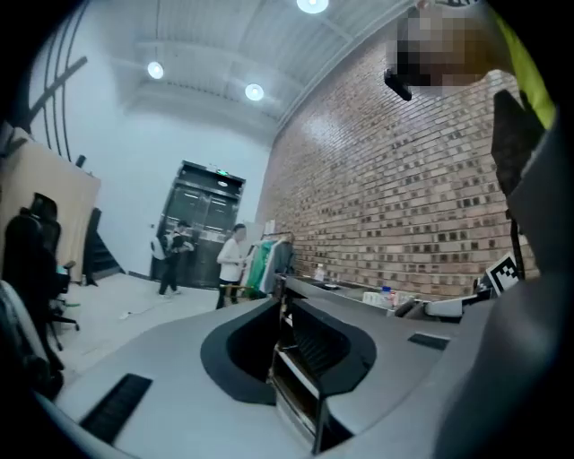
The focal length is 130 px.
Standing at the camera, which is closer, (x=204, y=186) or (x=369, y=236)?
(x=369, y=236)

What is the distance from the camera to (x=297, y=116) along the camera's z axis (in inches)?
119.91

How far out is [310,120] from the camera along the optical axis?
7.619 ft

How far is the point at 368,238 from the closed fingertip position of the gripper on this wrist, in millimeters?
1069

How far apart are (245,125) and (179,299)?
5.211 m

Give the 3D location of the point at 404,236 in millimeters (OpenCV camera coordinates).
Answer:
(779, 44, 739)

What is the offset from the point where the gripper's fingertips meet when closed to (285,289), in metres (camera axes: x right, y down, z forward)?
(-0.025, 0.399, 0.871)

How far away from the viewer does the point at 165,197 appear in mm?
2691

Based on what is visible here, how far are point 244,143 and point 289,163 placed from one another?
2.213 metres

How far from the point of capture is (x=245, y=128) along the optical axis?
3753 millimetres

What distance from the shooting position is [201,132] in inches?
121.21

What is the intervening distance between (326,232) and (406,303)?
1005 mm

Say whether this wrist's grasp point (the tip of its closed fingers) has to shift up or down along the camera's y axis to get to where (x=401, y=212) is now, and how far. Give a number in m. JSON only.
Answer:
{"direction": "up", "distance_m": 0.178}

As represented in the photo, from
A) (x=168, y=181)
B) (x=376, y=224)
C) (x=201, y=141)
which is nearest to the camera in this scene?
(x=376, y=224)

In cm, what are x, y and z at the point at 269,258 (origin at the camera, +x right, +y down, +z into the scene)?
(-19.6, 31.1, 142.5)

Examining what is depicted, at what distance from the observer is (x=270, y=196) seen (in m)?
3.143

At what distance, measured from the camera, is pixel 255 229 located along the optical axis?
9.598 ft

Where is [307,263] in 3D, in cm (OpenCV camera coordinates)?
(22.4, 38.8, 153.4)

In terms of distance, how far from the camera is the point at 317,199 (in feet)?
5.341

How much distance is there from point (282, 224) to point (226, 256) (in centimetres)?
106.8

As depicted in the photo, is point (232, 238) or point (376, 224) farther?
point (232, 238)

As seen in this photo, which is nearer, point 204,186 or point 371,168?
point 371,168

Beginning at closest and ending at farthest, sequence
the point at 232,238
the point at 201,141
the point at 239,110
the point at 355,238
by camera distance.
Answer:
1. the point at 355,238
2. the point at 232,238
3. the point at 201,141
4. the point at 239,110

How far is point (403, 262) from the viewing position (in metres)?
0.715

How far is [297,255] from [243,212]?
260.9cm

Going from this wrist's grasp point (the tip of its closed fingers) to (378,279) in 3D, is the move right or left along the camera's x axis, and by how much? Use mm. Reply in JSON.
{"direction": "right", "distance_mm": 635}

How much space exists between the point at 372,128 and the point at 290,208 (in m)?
1.555
